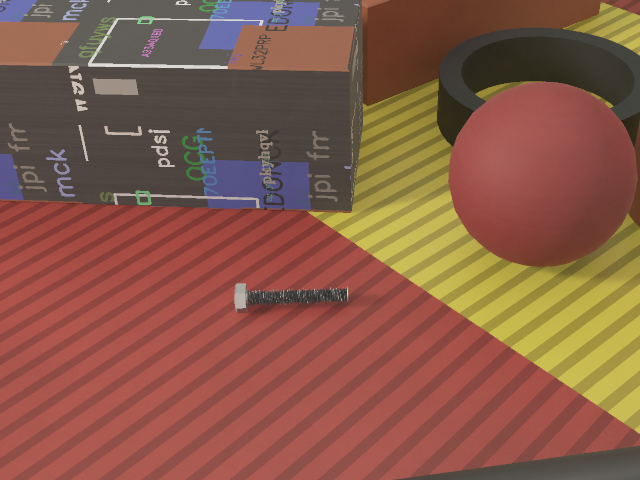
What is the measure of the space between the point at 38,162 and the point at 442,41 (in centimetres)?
20.1

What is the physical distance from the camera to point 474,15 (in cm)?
47.1

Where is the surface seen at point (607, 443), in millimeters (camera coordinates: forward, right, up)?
(292, 88, -62)

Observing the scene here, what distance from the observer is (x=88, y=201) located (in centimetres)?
40.0

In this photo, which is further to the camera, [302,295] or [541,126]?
[302,295]

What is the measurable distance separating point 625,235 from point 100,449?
0.213 m

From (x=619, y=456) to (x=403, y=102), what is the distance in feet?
0.797

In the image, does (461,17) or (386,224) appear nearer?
(386,224)

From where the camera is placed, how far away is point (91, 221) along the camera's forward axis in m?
0.392

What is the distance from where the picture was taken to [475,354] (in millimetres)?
324

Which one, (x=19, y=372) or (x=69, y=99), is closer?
(x=19, y=372)

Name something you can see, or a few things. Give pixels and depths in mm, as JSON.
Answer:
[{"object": "bolt", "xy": [285, 296], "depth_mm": 341}]

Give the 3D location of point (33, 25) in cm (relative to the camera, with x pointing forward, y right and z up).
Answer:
(38.9, -11.6, 8.7)

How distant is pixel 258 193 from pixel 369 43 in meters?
0.099

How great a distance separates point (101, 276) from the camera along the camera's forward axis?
364mm

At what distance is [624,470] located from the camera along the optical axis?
252 mm

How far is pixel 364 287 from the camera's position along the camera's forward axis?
35.4 cm

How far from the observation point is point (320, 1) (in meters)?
0.399
